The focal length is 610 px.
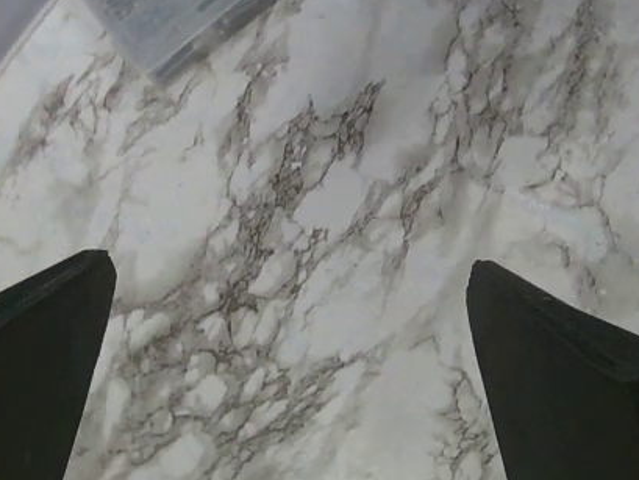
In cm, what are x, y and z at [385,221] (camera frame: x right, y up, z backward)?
(4.6, 1.3, -42.9)

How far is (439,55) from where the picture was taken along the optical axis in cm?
45.4

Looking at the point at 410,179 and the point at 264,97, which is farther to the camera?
the point at 264,97

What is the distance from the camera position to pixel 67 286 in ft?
0.402

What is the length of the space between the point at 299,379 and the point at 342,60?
24.2cm

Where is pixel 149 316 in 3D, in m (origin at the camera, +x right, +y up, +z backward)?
(-0.125, -0.056, -0.450)

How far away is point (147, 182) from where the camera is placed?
0.482 m

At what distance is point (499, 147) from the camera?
1.392ft

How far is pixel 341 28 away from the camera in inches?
18.90

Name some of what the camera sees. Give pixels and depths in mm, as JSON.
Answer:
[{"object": "table", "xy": [288, 272], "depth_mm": 435}]

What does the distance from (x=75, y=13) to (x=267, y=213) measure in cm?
28.7

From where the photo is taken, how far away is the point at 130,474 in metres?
0.421

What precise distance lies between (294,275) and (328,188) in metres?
0.068

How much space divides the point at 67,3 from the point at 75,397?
53.2 centimetres

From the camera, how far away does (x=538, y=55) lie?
0.436 metres

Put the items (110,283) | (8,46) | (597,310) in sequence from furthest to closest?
(8,46) → (597,310) → (110,283)

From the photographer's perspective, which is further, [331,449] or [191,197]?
[191,197]

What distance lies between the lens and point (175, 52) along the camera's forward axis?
475mm
